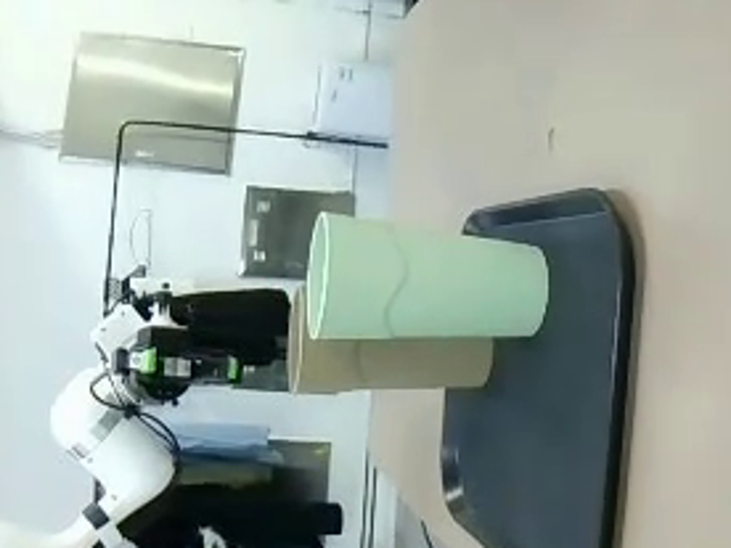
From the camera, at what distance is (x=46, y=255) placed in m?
4.25

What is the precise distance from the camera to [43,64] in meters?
4.29

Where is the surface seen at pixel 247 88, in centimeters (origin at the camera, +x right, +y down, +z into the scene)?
(-56.6, -87.1, 447.5)

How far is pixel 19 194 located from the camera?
13.892 feet

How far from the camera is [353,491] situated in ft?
14.48

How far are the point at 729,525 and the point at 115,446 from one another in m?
0.91

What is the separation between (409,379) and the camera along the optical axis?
30.03 inches

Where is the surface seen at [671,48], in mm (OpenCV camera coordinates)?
(167, -126, 504)

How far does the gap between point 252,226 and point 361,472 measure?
4.092ft

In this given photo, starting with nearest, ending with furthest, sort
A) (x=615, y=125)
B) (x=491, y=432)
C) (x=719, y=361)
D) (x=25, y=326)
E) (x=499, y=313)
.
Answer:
(x=719, y=361) < (x=615, y=125) < (x=499, y=313) < (x=491, y=432) < (x=25, y=326)

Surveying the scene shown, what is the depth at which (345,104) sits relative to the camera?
14.918 feet

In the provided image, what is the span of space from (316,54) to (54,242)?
1.51 m

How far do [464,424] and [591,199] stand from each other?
30.3cm

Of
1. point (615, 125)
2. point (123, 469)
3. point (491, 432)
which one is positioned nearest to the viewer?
point (615, 125)

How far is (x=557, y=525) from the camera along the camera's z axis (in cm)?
59.8

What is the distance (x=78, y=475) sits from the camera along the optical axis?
4.21 meters

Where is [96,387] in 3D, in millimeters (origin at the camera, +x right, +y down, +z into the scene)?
(-333, 137, 1152)

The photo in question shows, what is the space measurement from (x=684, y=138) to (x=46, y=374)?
13.449 ft

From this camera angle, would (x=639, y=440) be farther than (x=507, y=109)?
No

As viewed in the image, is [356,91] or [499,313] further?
[356,91]

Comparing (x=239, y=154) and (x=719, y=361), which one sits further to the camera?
(x=239, y=154)

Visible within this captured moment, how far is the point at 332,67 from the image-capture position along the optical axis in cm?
455.7

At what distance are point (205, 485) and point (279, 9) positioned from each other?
2.26 meters
